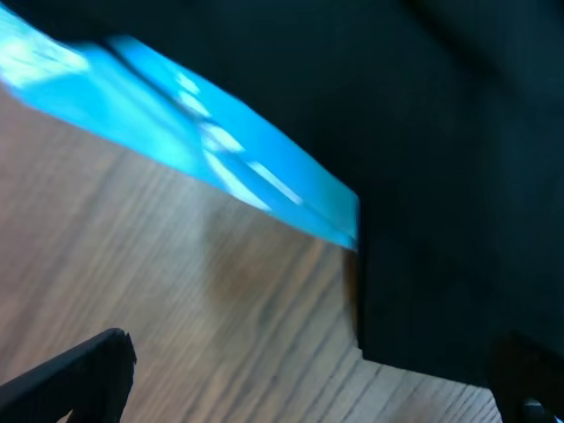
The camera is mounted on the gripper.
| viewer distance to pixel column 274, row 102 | 15.7 cm |
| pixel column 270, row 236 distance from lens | 17.6 cm |
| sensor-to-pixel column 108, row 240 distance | 18.1 cm |
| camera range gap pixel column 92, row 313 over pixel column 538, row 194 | 2.8 cm |
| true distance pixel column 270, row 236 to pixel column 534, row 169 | 11.9 cm |
